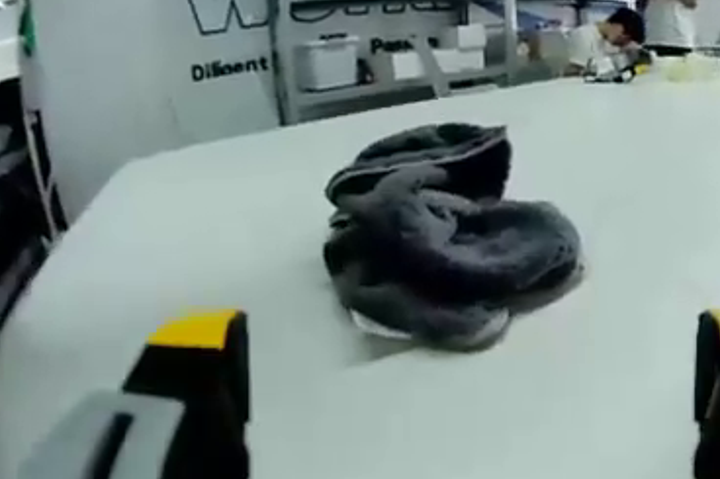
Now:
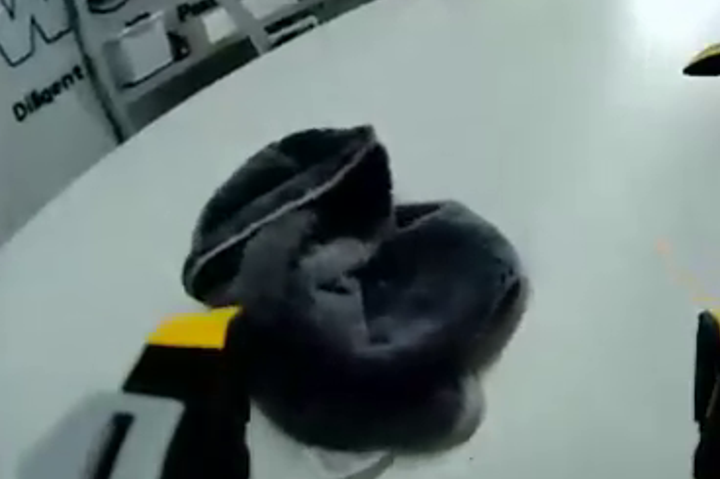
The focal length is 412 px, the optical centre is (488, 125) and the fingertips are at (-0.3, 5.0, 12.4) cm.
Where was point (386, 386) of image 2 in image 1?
[442, 283]
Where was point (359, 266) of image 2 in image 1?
[461, 212]
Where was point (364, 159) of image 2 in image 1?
[492, 147]
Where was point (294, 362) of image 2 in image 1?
[384, 249]
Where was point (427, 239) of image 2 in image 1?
[516, 213]
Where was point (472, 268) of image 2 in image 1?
[540, 237]
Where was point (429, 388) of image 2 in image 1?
[471, 301]
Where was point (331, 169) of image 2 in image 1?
[466, 148]
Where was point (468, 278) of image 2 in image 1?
[535, 242]
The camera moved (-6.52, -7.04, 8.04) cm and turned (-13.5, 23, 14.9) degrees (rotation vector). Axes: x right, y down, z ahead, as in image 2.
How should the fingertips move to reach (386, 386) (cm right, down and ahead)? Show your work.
Same point in image 1: (442, 283)
Lens distortion: too large to triangulate
Depth ≈ 17.9 cm
Right of the camera ≈ -5.4 cm
Down from the camera ≈ 13.7 cm
Offset = (right, down, depth) - fingertips = (-5.4, 13.7, 17.9) - (-0.3, 5.0, 12.4) = (-5.1, 8.7, 5.5) cm
Would the fingertips close on that exact spot? no
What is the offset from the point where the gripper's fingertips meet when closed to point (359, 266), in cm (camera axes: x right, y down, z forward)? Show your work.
Same point in image 1: (461, 212)
Lens distortion: too large to triangulate
Depth ≈ 23.4 cm
Right of the camera ≈ -8.0 cm
Down from the camera ≈ 8.7 cm
Offset = (right, down, depth) - fingertips = (-8.0, 8.7, 23.4) - (-0.3, 5.0, 12.4) = (-7.7, 3.7, 11.0) cm
Would the fingertips close on that exact spot? no
